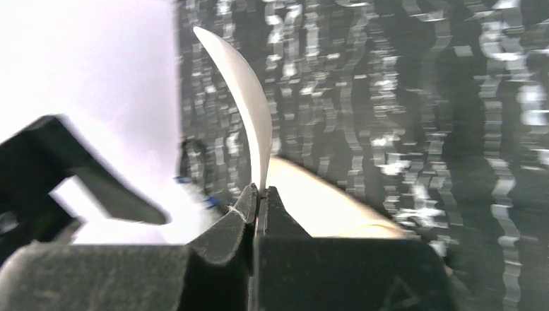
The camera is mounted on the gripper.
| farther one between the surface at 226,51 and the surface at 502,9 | the surface at 502,9 |
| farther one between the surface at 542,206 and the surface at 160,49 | the surface at 160,49 |
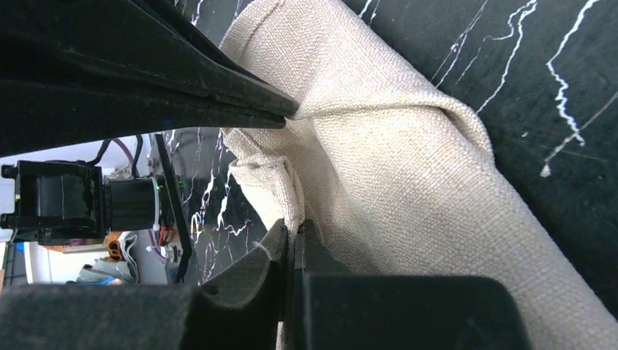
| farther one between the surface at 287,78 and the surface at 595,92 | the surface at 287,78 |
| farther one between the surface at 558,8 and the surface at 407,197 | the surface at 407,197 |
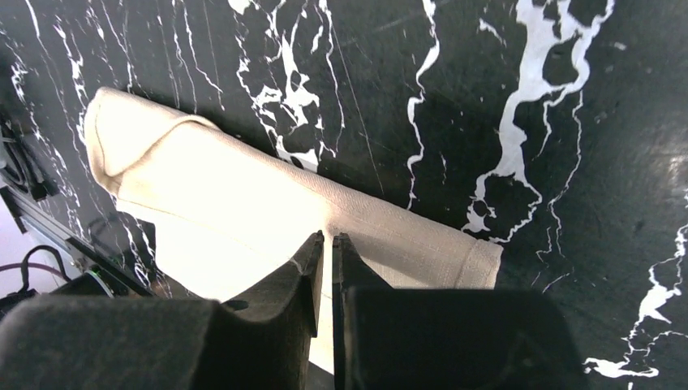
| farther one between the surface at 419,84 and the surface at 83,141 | the surface at 83,141 |
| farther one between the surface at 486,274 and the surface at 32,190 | the surface at 32,190 |
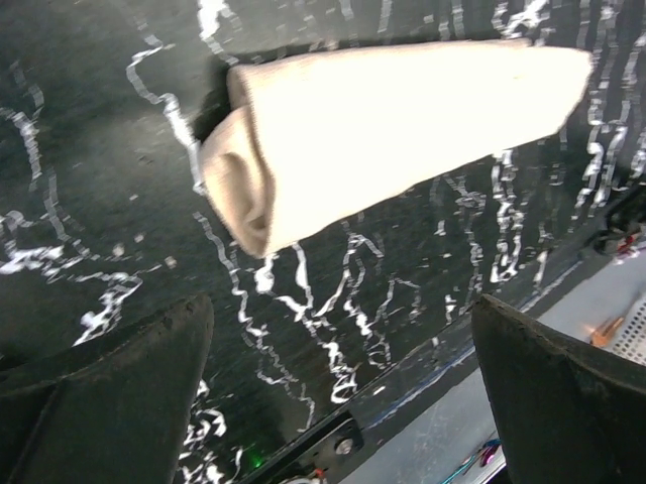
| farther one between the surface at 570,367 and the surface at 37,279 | the surface at 37,279 |
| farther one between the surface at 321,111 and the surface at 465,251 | the surface at 465,251 |
